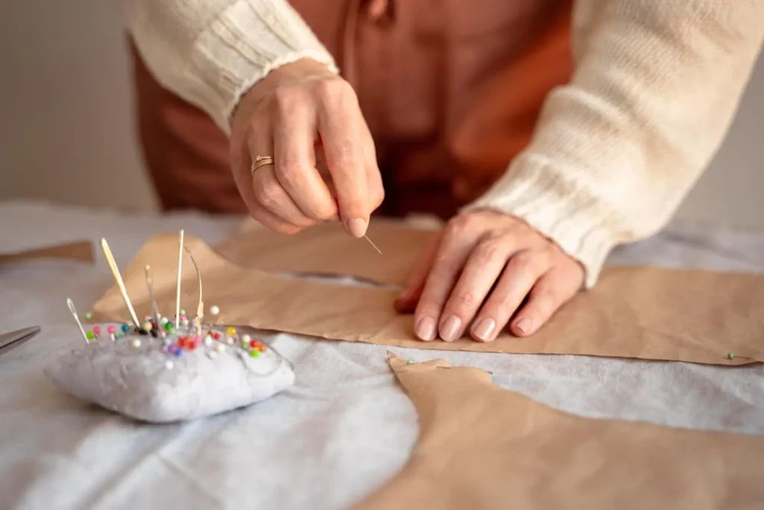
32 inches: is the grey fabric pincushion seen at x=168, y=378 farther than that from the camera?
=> No
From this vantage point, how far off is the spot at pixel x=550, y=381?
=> Roughly 20.3 inches.
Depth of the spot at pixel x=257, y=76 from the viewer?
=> It's about 24.9 inches away.
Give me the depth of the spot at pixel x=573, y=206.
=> 24.8 inches or so.
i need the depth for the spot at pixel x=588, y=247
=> The depth is 24.6 inches.
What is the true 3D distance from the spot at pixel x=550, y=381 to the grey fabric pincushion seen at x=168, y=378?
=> Close to 7.3 inches.
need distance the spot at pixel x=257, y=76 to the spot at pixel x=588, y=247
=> About 8.9 inches, straight-line.
